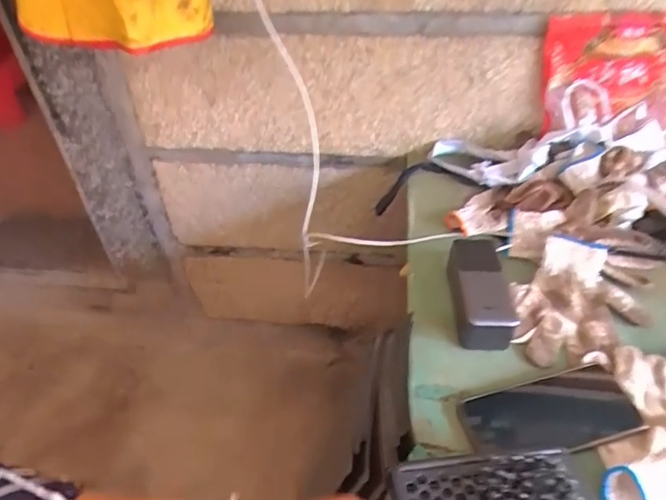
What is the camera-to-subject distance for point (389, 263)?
3.418 feet

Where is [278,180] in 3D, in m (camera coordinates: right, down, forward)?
(-0.100, -0.127, 0.916)

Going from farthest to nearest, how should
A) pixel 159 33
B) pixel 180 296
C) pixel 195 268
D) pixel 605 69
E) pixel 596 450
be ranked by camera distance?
1. pixel 180 296
2. pixel 195 268
3. pixel 605 69
4. pixel 159 33
5. pixel 596 450

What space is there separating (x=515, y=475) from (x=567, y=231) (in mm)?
381

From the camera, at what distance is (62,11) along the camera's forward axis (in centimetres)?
69.2

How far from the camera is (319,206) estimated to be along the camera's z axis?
3.214 feet

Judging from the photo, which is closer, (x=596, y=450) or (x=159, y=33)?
(x=596, y=450)

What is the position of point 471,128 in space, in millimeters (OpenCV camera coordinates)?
(219, -192, 795)

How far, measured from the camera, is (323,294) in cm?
115.6

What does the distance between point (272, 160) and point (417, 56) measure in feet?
1.020

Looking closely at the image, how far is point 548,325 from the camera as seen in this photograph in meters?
0.555

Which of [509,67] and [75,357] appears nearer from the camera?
[509,67]

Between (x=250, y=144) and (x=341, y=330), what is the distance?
1.695 feet

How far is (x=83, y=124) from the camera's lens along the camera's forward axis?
36.20 inches

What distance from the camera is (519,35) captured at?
2.234 ft

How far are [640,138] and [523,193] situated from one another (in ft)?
0.639

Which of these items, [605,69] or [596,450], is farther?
[605,69]

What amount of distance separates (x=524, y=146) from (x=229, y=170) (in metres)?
0.498

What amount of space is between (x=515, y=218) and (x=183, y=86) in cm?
54.6

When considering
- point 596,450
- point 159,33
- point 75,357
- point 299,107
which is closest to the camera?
point 596,450

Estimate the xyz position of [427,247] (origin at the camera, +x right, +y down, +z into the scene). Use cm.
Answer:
(12.8, -0.3, 68.1)

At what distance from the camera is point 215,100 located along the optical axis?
32.26 inches

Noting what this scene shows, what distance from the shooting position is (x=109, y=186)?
3.313 ft
